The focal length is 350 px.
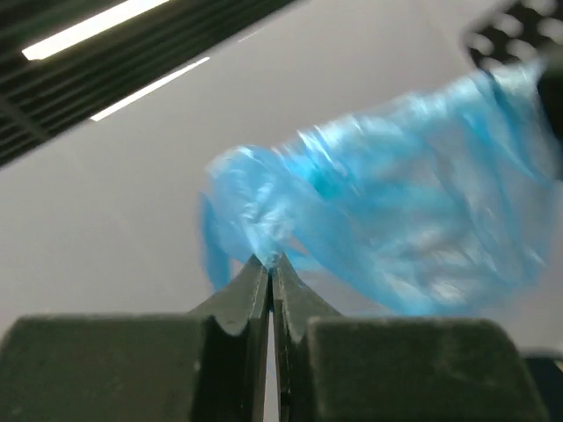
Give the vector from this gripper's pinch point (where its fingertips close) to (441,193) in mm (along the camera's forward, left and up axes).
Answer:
(65, -105, 31)

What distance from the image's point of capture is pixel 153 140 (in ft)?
2.06

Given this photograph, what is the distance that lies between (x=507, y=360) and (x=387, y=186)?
0.18 metres

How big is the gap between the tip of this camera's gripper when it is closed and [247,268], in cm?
3.7

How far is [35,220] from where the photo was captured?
1.887ft

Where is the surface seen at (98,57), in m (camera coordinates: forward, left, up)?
(2.271, 1.169, 1.043)

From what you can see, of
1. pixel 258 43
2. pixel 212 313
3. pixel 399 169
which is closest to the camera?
pixel 212 313

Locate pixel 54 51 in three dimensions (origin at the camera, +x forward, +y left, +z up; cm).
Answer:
(211.8, 137.1, 101.2)

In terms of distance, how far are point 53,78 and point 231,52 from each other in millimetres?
2232

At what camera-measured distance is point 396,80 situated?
0.75 meters

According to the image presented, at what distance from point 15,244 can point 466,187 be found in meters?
0.66

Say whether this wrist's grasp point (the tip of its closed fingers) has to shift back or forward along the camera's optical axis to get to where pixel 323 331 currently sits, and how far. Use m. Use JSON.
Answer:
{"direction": "back", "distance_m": 0.117}

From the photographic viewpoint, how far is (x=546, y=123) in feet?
0.67

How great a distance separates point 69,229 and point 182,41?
2265mm

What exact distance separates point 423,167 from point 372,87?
589mm

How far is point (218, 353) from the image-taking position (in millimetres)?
37

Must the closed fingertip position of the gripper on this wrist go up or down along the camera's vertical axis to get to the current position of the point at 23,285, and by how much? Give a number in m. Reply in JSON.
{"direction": "down", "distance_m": 0.099}

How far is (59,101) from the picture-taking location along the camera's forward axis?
7.942ft

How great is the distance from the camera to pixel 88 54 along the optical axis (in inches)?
88.07

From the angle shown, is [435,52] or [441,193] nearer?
[441,193]

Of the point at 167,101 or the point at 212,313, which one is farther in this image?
the point at 167,101

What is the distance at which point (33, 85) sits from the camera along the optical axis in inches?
86.77

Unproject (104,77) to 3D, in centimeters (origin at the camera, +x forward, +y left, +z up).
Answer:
(239.9, 119.6, 95.8)

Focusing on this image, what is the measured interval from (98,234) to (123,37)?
7.107 feet

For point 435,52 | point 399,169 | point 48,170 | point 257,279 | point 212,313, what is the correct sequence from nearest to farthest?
point 212,313
point 257,279
point 399,169
point 48,170
point 435,52

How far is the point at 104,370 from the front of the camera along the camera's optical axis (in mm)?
30
